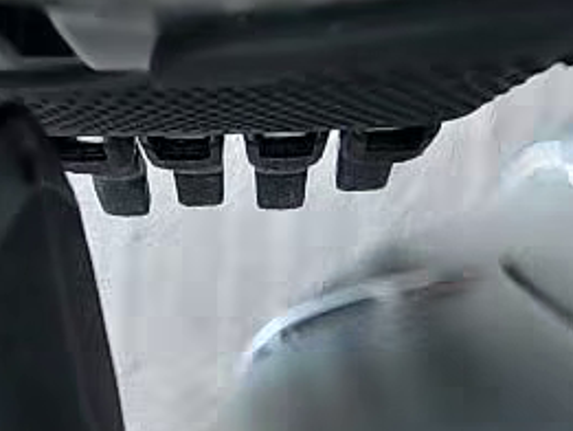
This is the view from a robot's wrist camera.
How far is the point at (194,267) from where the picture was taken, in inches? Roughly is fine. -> roughly 26 in
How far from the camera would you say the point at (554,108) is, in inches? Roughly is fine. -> roughly 24 in
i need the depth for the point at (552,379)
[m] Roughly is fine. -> roughly 0.13 m
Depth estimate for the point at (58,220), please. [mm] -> roughly 62 mm
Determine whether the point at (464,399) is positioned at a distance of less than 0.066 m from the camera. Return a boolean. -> false
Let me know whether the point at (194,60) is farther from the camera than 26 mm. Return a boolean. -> true
